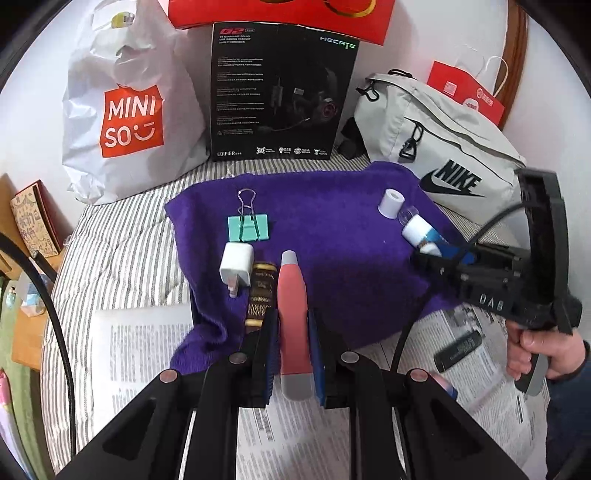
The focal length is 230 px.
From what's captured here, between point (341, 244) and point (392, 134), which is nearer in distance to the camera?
point (341, 244)

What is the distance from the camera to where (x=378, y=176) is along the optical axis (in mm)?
310

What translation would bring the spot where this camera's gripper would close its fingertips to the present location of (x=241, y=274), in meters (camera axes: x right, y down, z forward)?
(-0.043, -0.020, 0.058)

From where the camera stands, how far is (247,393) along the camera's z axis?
64mm

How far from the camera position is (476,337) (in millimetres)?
184

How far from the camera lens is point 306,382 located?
3.71 inches

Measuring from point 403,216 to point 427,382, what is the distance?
0.899 ft

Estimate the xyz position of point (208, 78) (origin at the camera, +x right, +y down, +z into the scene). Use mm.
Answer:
(-119, -255, 234)

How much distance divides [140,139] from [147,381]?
10.02 inches

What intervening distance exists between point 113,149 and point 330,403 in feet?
1.033

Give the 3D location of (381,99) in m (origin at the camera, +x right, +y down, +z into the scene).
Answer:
(0.156, -0.272, 0.302)

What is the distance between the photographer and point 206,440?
0.129 ft

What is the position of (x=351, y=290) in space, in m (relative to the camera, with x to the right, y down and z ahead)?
(0.058, 0.033, 0.215)

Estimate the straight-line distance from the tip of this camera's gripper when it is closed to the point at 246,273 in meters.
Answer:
0.072

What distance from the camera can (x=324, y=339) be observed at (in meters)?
0.087

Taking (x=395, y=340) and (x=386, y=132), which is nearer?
(x=395, y=340)

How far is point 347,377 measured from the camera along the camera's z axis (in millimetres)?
69

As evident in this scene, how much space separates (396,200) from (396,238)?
0.176ft

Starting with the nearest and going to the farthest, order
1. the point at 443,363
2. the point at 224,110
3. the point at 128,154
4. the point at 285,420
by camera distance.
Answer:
the point at 285,420, the point at 443,363, the point at 128,154, the point at 224,110

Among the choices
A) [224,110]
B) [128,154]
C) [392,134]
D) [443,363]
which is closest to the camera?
[443,363]

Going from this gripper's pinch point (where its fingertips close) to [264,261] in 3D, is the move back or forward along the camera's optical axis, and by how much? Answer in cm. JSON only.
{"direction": "forward", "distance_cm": 9.2}

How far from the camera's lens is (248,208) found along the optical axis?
264 mm

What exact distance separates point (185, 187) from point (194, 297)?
20.3 cm

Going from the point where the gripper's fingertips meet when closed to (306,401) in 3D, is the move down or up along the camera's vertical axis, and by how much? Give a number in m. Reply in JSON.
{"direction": "down", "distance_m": 0.079}

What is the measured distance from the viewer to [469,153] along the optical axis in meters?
0.273

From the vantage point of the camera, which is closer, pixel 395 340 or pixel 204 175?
pixel 395 340

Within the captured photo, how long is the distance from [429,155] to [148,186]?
1.436 ft
